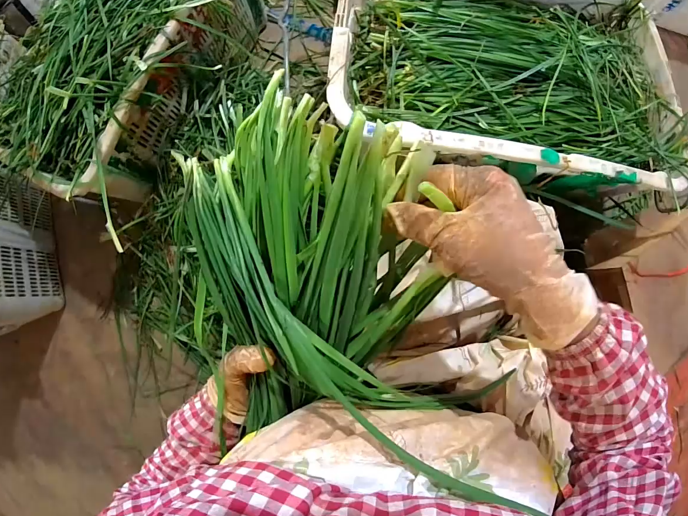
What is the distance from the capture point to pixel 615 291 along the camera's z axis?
0.532 m

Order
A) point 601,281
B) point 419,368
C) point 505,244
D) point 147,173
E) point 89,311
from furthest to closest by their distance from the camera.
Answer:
1. point 89,311
2. point 147,173
3. point 601,281
4. point 419,368
5. point 505,244

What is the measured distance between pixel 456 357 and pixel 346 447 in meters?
0.196

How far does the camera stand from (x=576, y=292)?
17.5 centimetres

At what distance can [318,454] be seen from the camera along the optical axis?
0.708 ft

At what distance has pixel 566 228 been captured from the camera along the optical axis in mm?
675

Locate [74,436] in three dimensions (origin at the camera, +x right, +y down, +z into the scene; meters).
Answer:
(-0.814, 0.549, 0.759)

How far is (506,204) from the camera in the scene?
187mm

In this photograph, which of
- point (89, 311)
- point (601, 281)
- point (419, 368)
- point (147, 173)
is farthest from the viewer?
point (89, 311)

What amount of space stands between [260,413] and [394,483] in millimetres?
152

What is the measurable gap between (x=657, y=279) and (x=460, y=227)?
0.597 m

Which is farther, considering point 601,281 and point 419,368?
point 601,281

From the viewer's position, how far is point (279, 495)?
0.168m

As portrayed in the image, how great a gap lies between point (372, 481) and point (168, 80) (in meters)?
0.699

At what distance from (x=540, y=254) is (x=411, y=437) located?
147 mm

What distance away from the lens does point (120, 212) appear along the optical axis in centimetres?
70.9

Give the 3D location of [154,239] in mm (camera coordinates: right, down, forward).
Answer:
(-428, -39, 735)

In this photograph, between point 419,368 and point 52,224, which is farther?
point 52,224

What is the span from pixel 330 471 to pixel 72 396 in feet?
3.128

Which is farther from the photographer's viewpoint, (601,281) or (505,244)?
(601,281)

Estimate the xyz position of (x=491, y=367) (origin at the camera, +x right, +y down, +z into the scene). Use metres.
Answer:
(0.159, 0.120, 0.354)

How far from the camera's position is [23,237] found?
2.218 feet

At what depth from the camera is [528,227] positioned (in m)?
0.185
